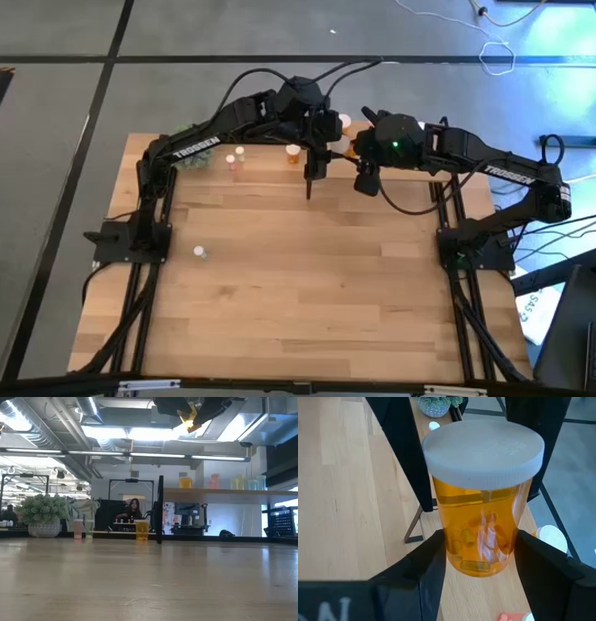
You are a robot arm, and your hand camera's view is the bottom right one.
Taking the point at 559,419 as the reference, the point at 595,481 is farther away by 79.9 inches.
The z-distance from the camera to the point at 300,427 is 17.4 inches.
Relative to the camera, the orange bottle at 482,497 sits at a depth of 2.8 inches.
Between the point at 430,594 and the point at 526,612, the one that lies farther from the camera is the point at 526,612.
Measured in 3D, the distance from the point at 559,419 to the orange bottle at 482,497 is 1.9 inches.
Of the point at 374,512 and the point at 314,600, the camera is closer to the point at 314,600.
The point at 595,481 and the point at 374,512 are 98.4 inches apart.
